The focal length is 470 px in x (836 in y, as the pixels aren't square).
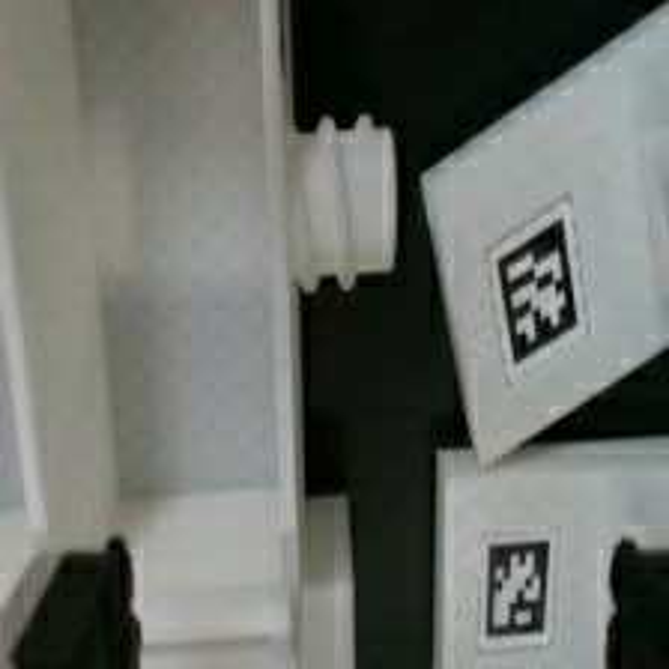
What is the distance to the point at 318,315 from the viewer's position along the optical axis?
152 millimetres

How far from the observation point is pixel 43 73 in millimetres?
120

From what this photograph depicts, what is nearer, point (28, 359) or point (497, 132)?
point (28, 359)

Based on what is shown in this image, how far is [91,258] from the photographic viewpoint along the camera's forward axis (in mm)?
143

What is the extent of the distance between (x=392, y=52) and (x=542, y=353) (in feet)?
0.224

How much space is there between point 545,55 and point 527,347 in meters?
0.050

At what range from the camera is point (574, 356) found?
14.4 centimetres

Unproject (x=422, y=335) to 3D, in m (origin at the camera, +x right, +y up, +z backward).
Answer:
(0.027, -0.001, -0.154)

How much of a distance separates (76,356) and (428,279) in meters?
0.105

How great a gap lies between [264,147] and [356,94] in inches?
1.15

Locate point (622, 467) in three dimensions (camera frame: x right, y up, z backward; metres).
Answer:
(0.091, -0.025, -0.152)

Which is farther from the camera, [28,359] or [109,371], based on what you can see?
[109,371]

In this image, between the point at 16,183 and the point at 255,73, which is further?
the point at 255,73

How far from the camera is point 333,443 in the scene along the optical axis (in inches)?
6.25

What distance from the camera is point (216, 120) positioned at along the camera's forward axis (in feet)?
0.461

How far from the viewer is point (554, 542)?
155 mm

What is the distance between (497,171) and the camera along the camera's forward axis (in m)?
0.137

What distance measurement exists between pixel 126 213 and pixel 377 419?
8.7cm

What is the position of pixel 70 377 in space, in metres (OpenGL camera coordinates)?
(-0.074, -0.008, -0.130)

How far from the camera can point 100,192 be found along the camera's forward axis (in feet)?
0.467

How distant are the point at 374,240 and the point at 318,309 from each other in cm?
4.5
